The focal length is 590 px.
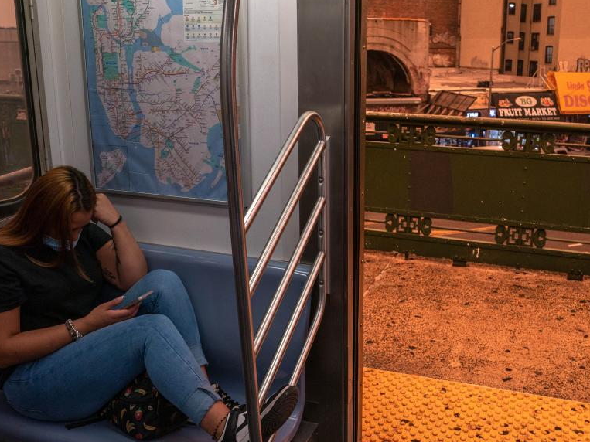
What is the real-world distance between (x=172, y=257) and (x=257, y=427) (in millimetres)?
1246

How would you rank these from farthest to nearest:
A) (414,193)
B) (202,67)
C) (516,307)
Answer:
(414,193) > (516,307) > (202,67)

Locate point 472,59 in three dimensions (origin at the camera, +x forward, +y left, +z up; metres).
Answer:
(37.24, -11.38, 10.41)

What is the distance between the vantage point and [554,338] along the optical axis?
170 inches

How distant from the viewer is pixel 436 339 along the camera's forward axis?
4.34 metres

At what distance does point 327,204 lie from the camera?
250cm

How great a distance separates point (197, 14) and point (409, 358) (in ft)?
8.72

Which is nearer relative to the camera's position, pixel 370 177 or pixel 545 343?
pixel 545 343

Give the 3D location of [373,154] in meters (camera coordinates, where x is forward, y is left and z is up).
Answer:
(5.91, -0.80, 0.67)

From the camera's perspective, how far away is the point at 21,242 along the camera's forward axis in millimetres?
2420

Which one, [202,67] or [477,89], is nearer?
[202,67]

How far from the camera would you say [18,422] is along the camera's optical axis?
2.45m

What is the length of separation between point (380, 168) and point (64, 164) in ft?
11.5

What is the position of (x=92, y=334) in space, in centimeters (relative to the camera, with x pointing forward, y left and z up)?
(241, 80, -45)

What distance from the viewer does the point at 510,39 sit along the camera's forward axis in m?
38.5

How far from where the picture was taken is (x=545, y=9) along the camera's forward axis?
3707cm

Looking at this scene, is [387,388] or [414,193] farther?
[414,193]

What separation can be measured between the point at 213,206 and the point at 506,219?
3.60m

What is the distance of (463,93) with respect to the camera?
3560 cm

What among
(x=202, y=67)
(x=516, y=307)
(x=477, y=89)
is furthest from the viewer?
(x=477, y=89)

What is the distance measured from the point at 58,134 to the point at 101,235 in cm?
65

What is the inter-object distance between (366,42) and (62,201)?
142 centimetres

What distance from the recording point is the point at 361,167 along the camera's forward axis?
2.58m
